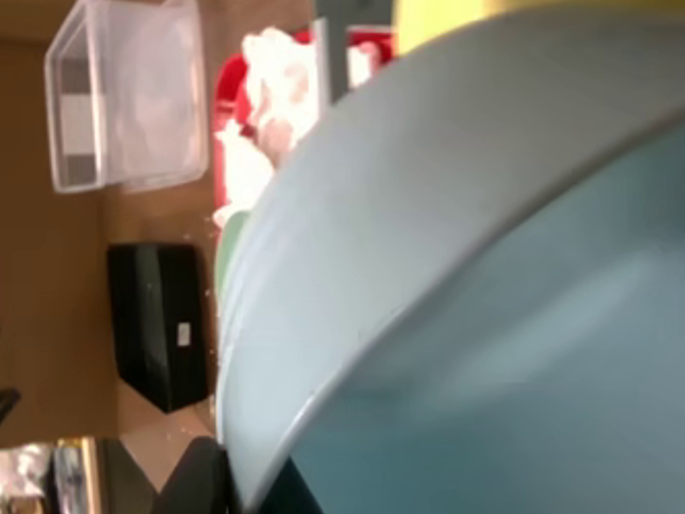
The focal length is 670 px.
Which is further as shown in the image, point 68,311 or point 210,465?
point 68,311

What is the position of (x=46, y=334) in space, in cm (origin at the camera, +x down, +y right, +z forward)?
(12.5, -47.5, 101.8)

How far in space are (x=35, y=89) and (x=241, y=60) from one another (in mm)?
646

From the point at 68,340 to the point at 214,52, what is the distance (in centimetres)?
63.8

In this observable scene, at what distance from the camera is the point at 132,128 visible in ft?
1.96

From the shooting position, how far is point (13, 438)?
3.233 ft

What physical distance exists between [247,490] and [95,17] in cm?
58.2

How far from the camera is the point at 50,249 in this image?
102.4cm

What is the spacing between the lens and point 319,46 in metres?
0.24

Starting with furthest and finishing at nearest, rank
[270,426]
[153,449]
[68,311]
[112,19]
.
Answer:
[68,311] → [153,449] → [112,19] → [270,426]

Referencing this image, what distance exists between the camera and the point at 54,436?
1019 millimetres

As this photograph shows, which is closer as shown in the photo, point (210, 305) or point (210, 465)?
point (210, 465)

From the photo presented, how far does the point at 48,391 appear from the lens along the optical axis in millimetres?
1016

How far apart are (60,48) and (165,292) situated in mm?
376

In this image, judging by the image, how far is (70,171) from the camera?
2.707ft

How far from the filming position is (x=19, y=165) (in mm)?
996

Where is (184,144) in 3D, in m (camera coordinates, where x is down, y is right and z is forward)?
(-0.110, -0.156, 0.638)

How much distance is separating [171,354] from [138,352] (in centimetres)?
15.7

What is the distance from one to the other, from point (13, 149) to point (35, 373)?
0.36 metres

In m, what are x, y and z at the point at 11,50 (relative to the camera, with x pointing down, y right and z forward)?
(-0.332, -0.530, 0.988)

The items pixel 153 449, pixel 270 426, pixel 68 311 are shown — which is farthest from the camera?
pixel 68 311

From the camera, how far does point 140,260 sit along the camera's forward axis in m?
0.80
